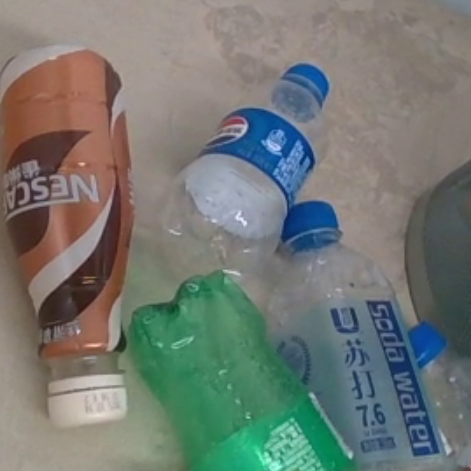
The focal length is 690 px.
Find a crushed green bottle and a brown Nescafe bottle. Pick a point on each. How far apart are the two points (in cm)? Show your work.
Crushed green bottle: pixel (258, 436), depth ≈ 26.9 cm
Brown Nescafe bottle: pixel (60, 198), depth ≈ 28.2 cm
Offset in the image plane ≈ 12.4 cm
Depth offset = 28.2 - 26.9 = 1.3 cm
Straight-line distance = √(offset in the image plane² + depth offset²) = √(12.4² + 1.3²) = 12.5 cm
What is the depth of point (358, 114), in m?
0.496
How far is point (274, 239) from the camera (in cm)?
34.3
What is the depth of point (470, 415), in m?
0.359
